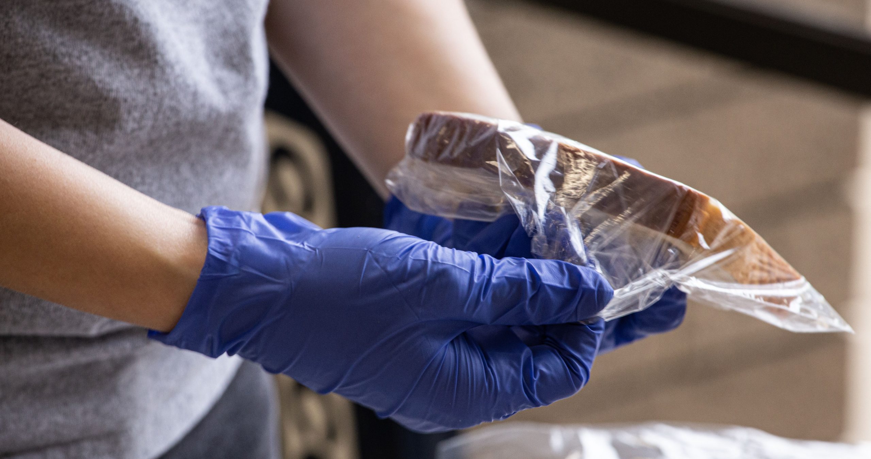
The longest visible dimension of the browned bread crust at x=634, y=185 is 0.180 m.
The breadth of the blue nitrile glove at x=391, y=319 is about 0.077 m.
